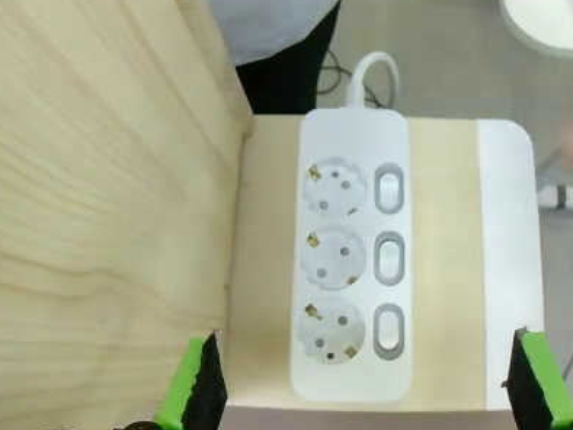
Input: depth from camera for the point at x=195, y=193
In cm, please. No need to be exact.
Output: 26 centimeters
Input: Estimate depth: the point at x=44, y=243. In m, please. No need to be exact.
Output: 0.13 meters
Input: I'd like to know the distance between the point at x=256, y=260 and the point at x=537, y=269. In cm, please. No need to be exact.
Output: 19 centimeters
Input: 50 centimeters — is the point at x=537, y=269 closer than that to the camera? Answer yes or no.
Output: yes
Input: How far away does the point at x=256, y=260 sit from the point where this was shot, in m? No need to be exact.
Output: 0.34 meters
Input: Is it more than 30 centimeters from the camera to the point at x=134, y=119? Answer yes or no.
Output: no
